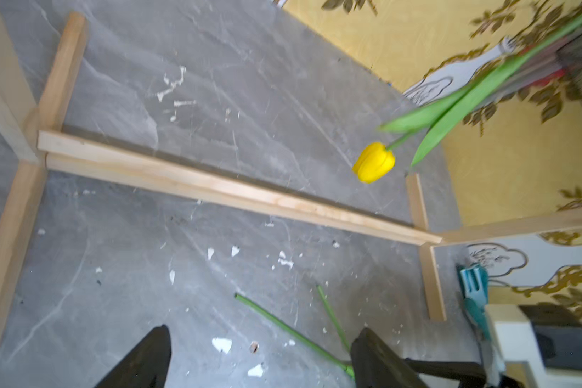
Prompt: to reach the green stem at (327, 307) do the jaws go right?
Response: yes

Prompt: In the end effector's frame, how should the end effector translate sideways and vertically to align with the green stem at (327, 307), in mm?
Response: Shift 94 mm to the right and 169 mm down.

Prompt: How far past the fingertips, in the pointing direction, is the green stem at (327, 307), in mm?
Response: Around 163 mm to go.

